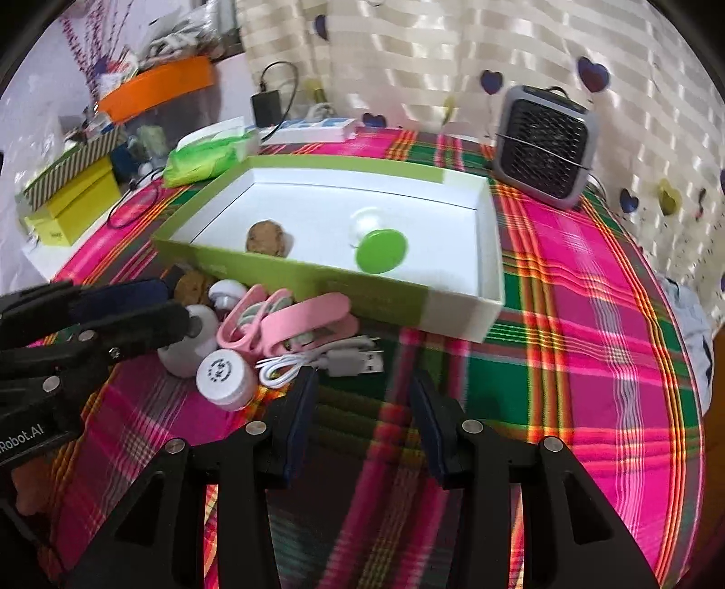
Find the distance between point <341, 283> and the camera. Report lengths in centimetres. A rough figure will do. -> 14
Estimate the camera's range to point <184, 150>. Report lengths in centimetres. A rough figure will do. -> 30
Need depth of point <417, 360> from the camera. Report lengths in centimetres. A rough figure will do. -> 14
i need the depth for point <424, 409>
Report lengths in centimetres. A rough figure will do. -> 9
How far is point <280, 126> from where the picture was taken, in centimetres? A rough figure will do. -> 39
